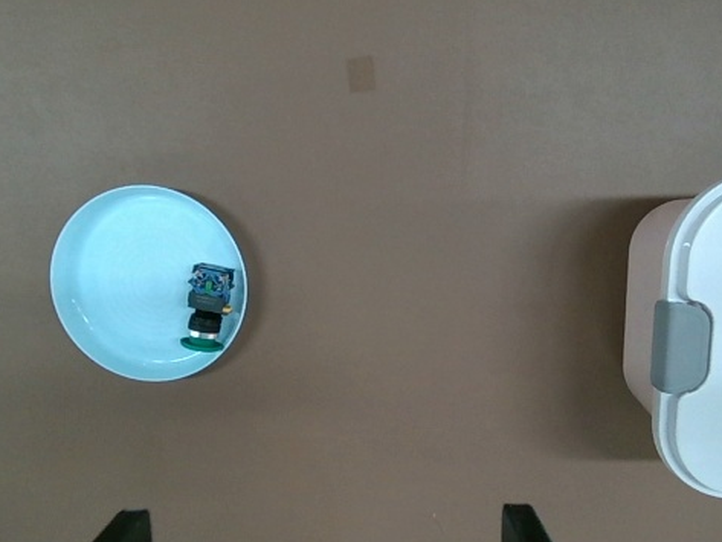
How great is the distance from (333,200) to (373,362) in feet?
0.521

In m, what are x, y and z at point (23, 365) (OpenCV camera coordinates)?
(-0.337, 0.095, 0.588)

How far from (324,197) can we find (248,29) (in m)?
0.162

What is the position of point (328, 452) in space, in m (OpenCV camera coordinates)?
(-0.032, 0.182, 0.585)

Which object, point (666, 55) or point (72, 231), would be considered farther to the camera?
point (72, 231)

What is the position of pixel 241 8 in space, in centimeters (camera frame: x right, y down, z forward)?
(-10.5, -23.2, 53.1)

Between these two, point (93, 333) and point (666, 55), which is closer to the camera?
point (666, 55)

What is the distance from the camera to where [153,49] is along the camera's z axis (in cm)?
53.9

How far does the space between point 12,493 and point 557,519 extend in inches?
22.18

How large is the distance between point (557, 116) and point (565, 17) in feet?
0.276

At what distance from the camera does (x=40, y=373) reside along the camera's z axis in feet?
1.929

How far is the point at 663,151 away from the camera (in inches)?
20.90

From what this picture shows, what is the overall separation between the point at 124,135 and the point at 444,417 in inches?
15.91

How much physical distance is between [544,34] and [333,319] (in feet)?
1.045

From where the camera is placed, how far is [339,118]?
540 mm

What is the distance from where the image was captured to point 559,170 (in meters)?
0.537

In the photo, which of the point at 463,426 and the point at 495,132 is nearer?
the point at 495,132

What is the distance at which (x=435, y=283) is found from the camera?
55.7cm

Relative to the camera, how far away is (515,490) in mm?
582

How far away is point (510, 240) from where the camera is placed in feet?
1.799

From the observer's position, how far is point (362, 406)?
0.577 metres
